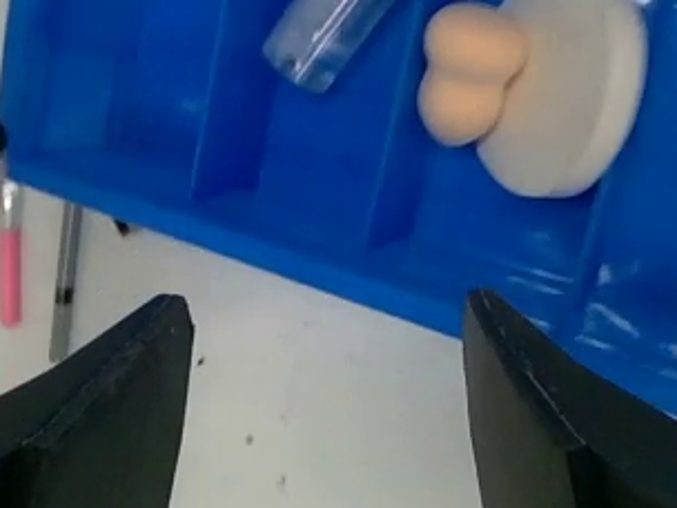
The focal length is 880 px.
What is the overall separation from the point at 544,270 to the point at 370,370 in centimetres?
10.1

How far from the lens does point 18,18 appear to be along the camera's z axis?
372 mm

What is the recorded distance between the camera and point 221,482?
475 mm

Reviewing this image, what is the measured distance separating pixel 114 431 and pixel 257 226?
0.26 meters

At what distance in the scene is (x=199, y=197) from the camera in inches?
15.02

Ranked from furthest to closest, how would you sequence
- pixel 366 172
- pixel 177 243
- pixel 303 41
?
pixel 177 243 → pixel 366 172 → pixel 303 41

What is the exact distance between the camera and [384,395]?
426mm

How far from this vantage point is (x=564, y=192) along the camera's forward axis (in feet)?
1.05

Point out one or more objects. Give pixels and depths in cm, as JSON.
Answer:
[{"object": "beige sponge", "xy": [475, 76], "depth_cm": 32.7}, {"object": "white round puff", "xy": [571, 76], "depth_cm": 30.8}]

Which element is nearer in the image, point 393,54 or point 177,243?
point 393,54

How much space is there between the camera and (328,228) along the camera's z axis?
0.38m

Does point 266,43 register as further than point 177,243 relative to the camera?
No

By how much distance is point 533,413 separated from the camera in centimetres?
9.2

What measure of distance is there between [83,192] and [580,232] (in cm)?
20.9

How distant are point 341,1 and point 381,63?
0.130 ft

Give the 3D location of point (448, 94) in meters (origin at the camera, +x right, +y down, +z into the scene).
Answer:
(0.042, -0.061, 0.333)

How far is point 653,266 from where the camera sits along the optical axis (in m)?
0.36

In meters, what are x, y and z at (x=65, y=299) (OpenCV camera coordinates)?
(-0.150, 0.025, 0.491)
